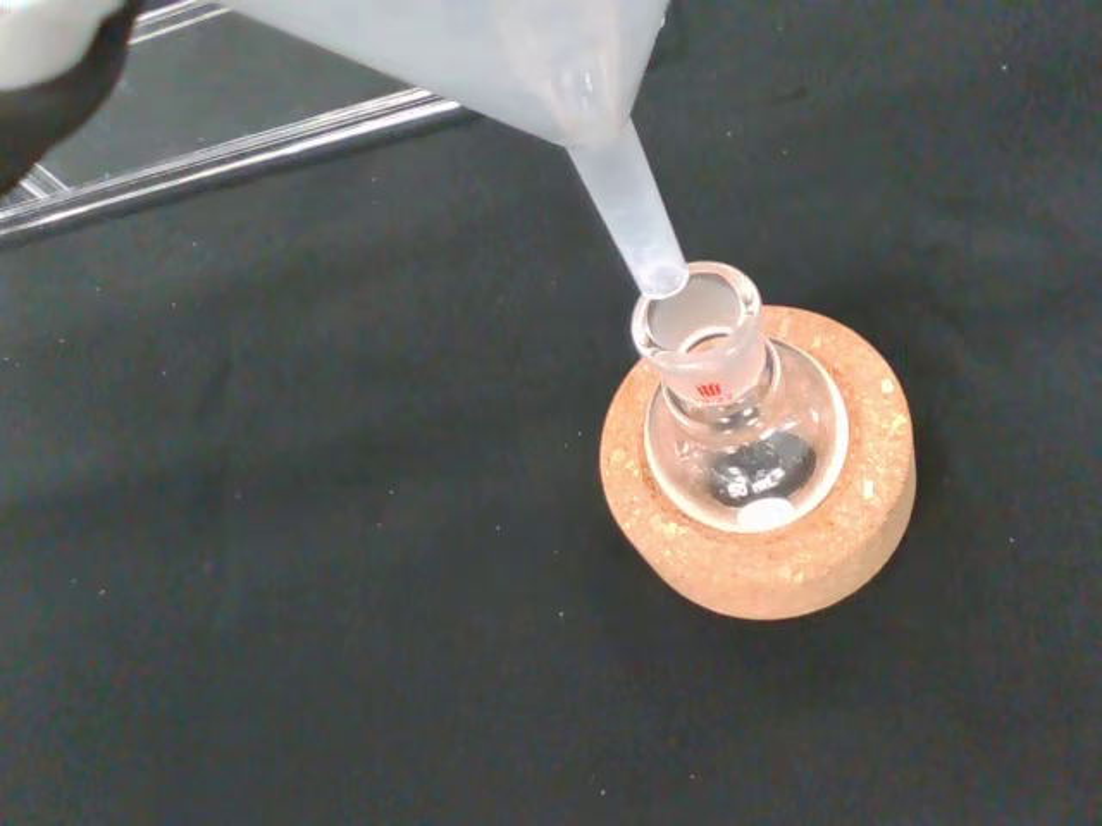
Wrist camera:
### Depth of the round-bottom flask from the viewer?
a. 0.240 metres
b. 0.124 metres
a. 0.240 metres

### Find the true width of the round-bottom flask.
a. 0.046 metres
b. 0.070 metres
a. 0.046 metres

